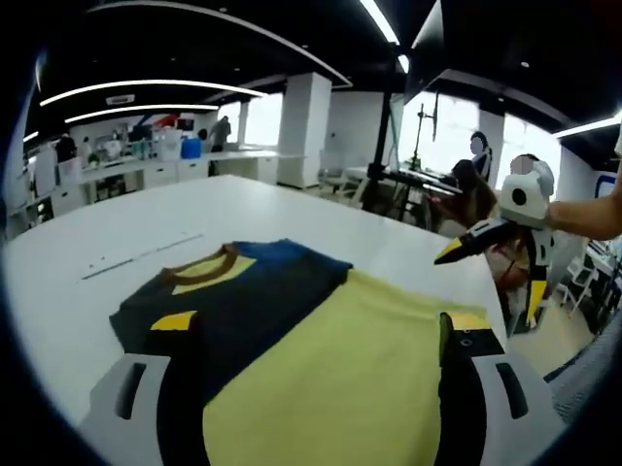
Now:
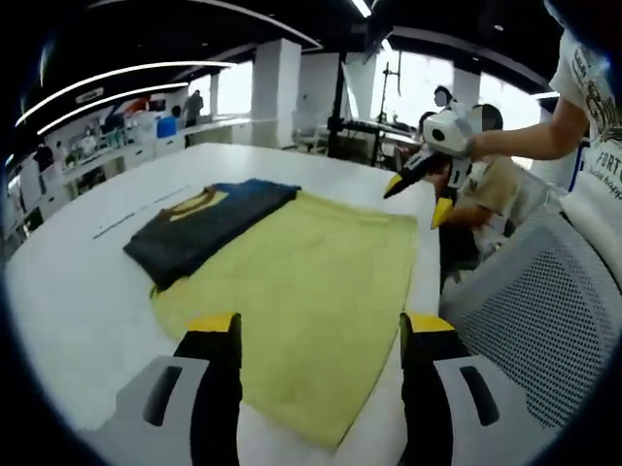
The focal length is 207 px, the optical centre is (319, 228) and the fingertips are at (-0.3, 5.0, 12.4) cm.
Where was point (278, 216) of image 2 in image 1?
[326, 311]
